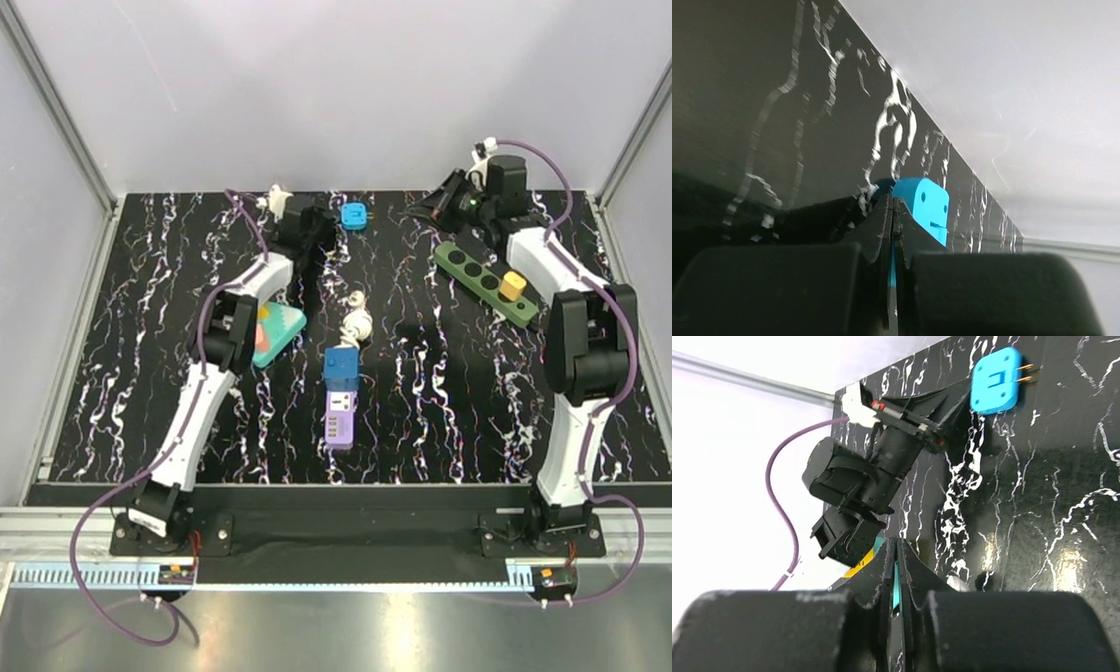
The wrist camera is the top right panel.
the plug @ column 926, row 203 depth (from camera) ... 161 mm.
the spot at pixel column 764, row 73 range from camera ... 94 mm.
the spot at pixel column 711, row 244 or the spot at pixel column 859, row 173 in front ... The spot at pixel column 711, row 244.
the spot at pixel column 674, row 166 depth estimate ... 72 mm.
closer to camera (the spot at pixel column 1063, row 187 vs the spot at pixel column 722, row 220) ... The spot at pixel column 722, row 220.
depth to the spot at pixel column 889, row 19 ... 134 mm.
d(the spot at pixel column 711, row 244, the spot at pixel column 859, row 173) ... 71 mm.
